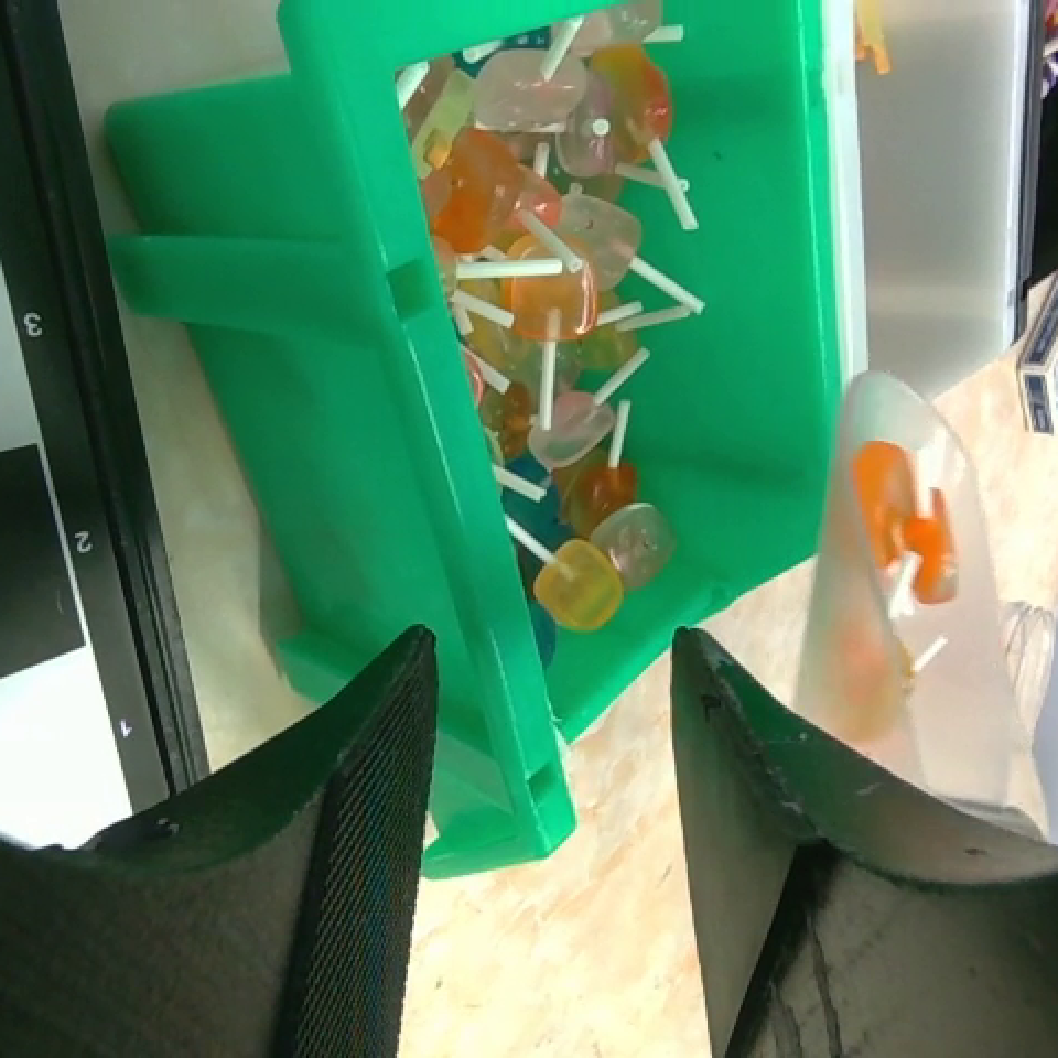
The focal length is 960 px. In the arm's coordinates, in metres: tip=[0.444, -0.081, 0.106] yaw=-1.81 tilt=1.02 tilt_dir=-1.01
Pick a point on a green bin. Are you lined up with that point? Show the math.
Green bin: pixel (355, 441)
Going straight down, the gripper lands at: (516, 640)
Gap right in the image ≈ -0.010 m
Gap up in the image ≈ 0.032 m
Image right, in the arm's axes = (cos(yaw), sin(yaw)) = (cos(-1.81), sin(-1.81)) = (-0.237, -0.972)
Image up, in the arm's axes = (-sin(yaw), cos(yaw)) = (0.972, -0.237)
Move = gap right · image right + gap up · image up = -0.010 · (-0.237, -0.972) + 0.032 · (0.972, -0.237) = (0.033, 0.002) m
New position = tip + move = (0.444, -0.081) + (0.033, 0.002) = (0.477, -0.079) m
Distance to move = √(0.033² + 0.002²) = 0.033 m
Lined up (within 0.02 m)? 0.033 ≥ 0.02, so no
